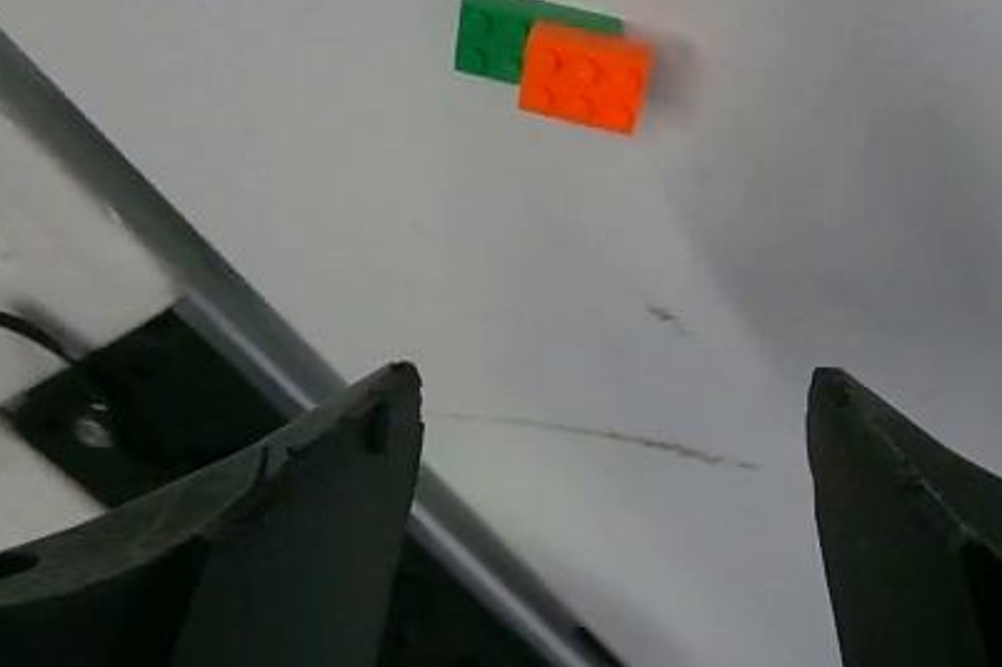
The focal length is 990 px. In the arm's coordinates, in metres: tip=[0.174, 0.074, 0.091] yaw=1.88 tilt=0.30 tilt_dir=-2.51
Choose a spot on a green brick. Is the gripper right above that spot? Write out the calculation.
Green brick: pixel (493, 18)
Going straight down, the gripper lands at: (660, 138)
Error right in the picture: about -0.032 m
Error up in the picture: about 0.030 m
Picture right, in the arm's axes = (cos(yaw), sin(yaw)) = (cos(1.88), sin(1.88)) = (-0.304, 0.953)
Picture up, in the arm's axes = (-sin(yaw), cos(yaw)) = (-0.953, -0.304)
Move = error right * picture right + error up * picture up = -0.032 * (-0.304, 0.953) + 0.030 * (-0.953, -0.304) = (-0.019, -0.040) m
Target = tip + move = (0.174, 0.074) + (-0.019, -0.040) = (0.155, 0.034) m
Distance to move = sqrt((-0.019)^2 + (-0.040)^2) = 0.044 m
Lined up (within 0.02 m)? 0.044 >= 0.02, so no
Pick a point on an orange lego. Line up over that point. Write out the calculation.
Orange lego: pixel (583, 78)
Going straight down, the gripper lands at: (660, 138)
Error right in the picture: about -0.013 m
Error up in the picture: about 0.023 m
Picture right, in the arm's axes = (cos(yaw), sin(yaw)) = (cos(1.88), sin(1.88)) = (-0.304, 0.953)
Picture up, in the arm's axes = (-sin(yaw), cos(yaw)) = (-0.953, -0.304)
Move = error right * picture right + error up * picture up = -0.013 * (-0.304, 0.953) + 0.023 * (-0.953, -0.304) = (-0.018, -0.019) m
Target = tip + move = (0.174, 0.074) + (-0.018, -0.019) = (0.156, 0.055) m
Distance to move = sqrt((-0.018)^2 + (-0.019)^2) = 0.026 m
Lined up before the move (within 0.02 m)? 0.026 >= 0.02, so no
